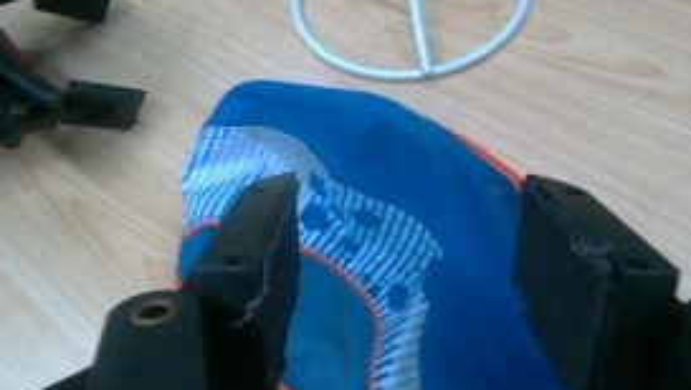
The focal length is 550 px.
Is the point at 82,193 nearer the camera than the cap located at 388,310, or is it the reverse? the cap located at 388,310
How far is the point at 469,246 located from the cap located at 388,310? Use centimeters. 4.6 centimetres
Tell me the distance from the camera to the point at 327,206. Use centimeters. 22.5 centimetres
What's the z-distance of the point at 158,257 from the camera? Use centimeters. 26.4 centimetres
From the camera's point of view, which is nearer: the point at 94,54 or the point at 469,246? the point at 469,246
Is the point at 401,110 in excess of 7 centimetres from the lens? yep
Give me the depth of the point at 178,206. Use centimeters. 27.6 centimetres
What's the as-the-crow-flies distance from the point at 178,206 to the point at 82,193? Use centimeters. 5.6 centimetres
